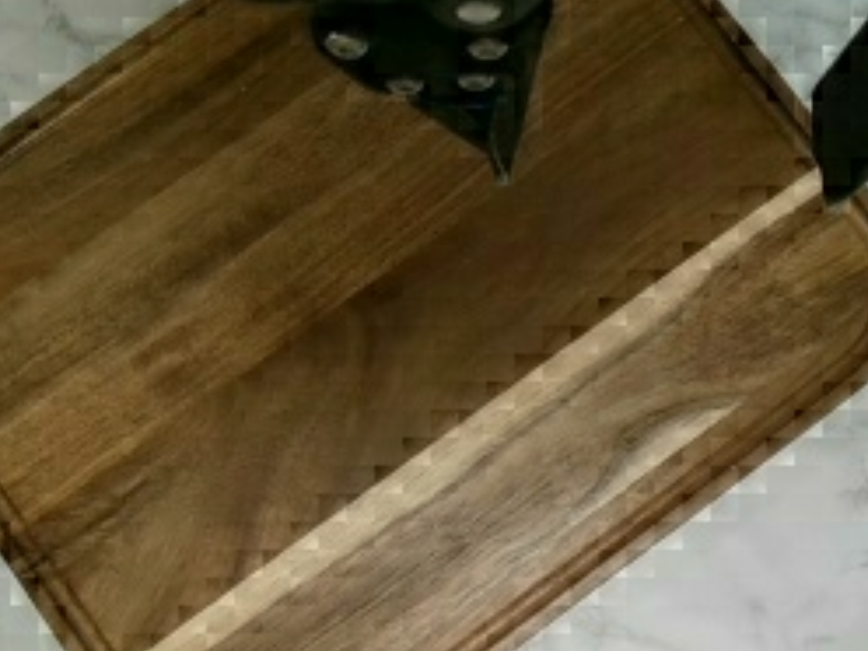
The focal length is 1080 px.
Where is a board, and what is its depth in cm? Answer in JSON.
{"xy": [369, 418], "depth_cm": 46.4}
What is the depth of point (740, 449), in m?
0.468
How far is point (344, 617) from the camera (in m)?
0.454
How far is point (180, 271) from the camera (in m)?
0.473
